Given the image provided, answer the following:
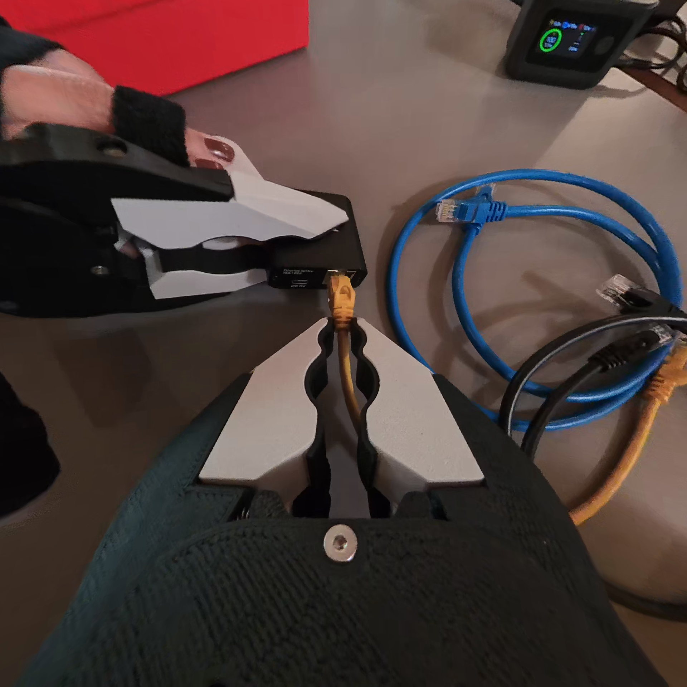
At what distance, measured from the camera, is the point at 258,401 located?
0.278ft

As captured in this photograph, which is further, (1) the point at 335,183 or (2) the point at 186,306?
(1) the point at 335,183

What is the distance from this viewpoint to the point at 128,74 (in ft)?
0.67

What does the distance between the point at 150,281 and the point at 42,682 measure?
0.14m

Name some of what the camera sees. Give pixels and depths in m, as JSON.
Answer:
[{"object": "red box", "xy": [178, 40], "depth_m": 0.204}, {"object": "small black rectangular switch", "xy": [334, 260], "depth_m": 0.148}]

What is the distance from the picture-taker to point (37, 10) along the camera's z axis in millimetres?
160

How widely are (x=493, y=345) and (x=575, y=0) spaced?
0.23 m

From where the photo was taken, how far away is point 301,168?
0.21m

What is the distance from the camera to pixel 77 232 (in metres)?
0.10

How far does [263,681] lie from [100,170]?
0.12 meters

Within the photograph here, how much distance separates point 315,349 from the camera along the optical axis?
0.352 feet

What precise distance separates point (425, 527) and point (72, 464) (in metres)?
0.18

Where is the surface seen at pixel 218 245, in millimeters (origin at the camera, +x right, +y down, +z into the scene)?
(-68, -53, 156)

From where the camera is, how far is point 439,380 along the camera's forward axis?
92 mm

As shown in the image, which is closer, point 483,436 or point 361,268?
point 483,436

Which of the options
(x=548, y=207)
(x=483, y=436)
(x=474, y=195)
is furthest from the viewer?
(x=474, y=195)

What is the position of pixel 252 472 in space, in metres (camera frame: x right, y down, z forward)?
(-0.021, 0.029, 0.066)

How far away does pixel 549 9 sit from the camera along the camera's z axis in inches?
7.66
